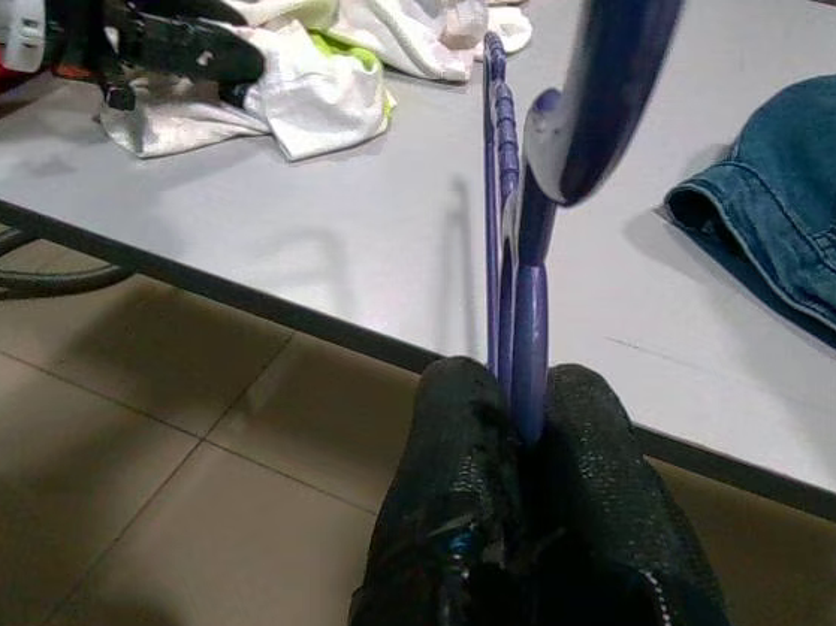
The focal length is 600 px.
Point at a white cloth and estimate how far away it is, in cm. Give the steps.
Position in the image: (319, 100)
Opposite edges: (100, 120), (381, 76)
Span in pixels = sqrt((381 - 100)**2 + (120 - 76)**2) = 284 px
Physical span ~ 15.1 cm
Distance = focal length * physical span / span in pixels = 600 * 15.1 / 284 = 31.9 cm
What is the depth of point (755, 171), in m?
0.299
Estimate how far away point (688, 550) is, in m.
0.060
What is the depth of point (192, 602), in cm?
80.3
